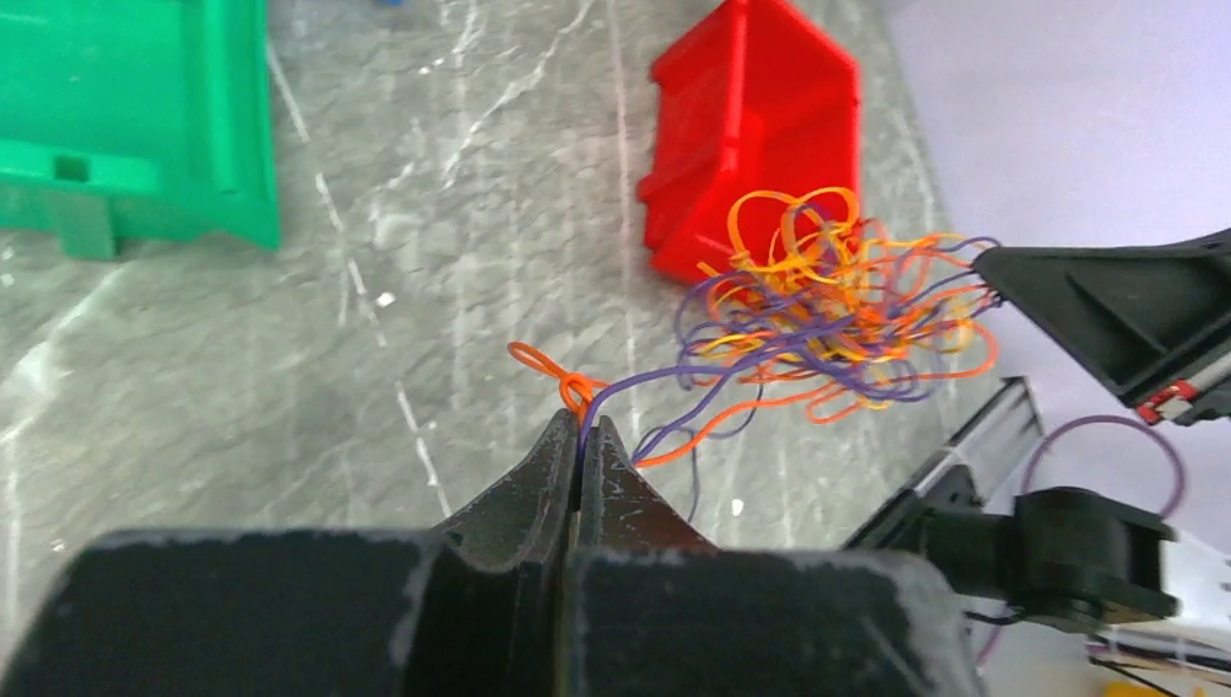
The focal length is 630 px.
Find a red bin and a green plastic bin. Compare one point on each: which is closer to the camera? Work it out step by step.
Red bin: at (758, 79), depth ≈ 43.5 cm
Green plastic bin: at (134, 86), depth ≈ 23.6 cm
Depths: 23.6 < 43.5
Answer: green plastic bin
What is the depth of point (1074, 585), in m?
0.383
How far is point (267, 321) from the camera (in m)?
0.253
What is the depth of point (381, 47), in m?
0.301
